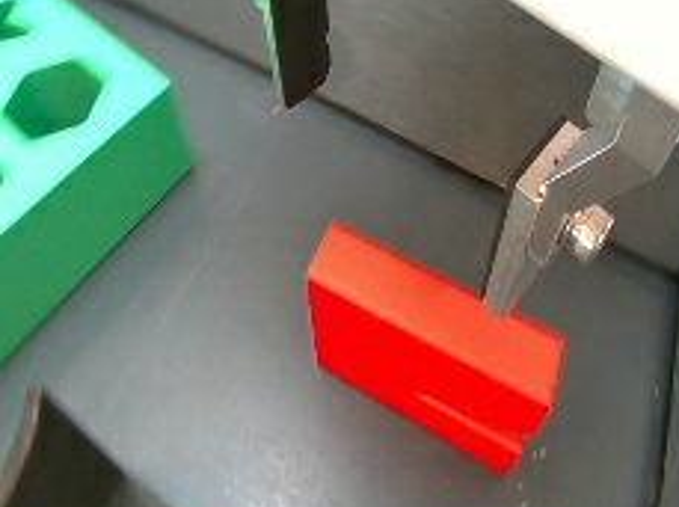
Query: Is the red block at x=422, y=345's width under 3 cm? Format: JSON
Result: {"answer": false}
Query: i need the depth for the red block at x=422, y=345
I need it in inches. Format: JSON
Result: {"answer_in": 7.1}
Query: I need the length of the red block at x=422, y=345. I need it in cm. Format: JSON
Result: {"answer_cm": 9.9}
